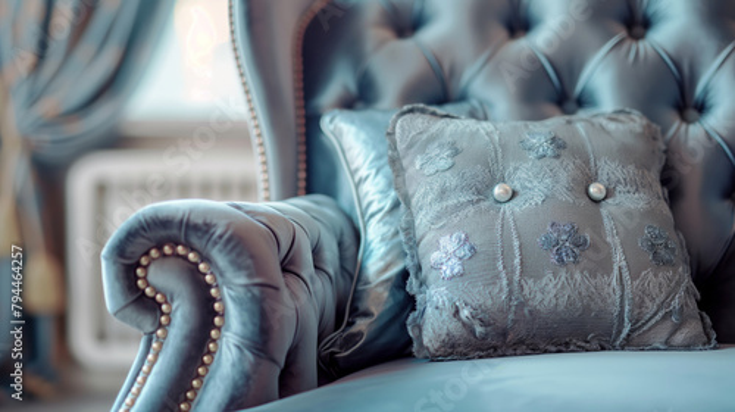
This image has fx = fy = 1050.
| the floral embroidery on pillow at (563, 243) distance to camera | 142 centimetres |
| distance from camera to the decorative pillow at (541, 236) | 143 centimetres |
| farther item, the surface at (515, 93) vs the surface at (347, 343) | the surface at (515, 93) |
